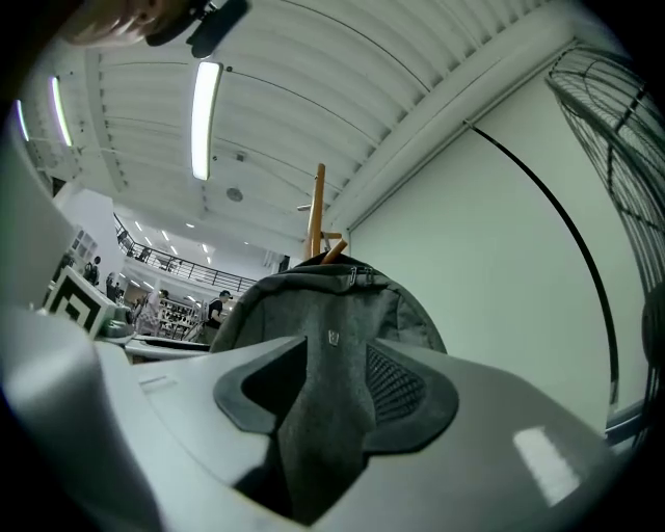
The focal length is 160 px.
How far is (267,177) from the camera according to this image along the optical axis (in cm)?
176.4

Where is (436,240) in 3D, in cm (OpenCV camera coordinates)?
(70.7, -15.5, 96.5)

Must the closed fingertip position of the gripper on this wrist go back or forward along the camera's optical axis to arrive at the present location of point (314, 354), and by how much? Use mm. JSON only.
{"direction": "forward", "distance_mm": 62}

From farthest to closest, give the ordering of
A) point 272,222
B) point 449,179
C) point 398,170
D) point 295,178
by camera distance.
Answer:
point 272,222
point 295,178
point 398,170
point 449,179

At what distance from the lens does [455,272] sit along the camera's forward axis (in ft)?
2.604

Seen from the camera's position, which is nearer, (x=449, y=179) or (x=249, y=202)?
(x=449, y=179)

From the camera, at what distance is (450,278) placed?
0.813m

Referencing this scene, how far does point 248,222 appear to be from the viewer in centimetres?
251.0

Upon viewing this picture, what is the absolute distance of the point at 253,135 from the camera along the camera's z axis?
50.81 inches

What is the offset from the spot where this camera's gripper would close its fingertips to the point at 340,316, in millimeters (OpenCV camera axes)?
(14, 11, 75)

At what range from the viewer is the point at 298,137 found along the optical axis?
1.358 m

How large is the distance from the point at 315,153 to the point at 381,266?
4.596 ft

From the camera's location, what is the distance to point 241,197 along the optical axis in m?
1.571

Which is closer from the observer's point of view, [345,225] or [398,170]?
[398,170]

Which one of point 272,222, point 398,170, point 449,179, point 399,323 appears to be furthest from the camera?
point 272,222

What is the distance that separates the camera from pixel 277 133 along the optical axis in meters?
1.300

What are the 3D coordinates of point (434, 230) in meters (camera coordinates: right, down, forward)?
(0.721, -0.236, 1.002)

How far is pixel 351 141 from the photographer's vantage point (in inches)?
54.91

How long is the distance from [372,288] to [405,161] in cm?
159.9

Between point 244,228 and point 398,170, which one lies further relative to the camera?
point 244,228

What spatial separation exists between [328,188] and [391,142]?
36.91 inches

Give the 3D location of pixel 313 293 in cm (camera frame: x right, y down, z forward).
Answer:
(-2.7, 4.0, 20.2)

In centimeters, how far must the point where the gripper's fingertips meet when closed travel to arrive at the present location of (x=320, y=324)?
7.0

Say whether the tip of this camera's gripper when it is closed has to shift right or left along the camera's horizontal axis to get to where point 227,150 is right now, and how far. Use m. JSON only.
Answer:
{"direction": "left", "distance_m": 1.249}

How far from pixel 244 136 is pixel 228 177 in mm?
658

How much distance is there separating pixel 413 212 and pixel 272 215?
6.696 feet

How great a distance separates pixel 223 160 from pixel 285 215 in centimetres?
117.2
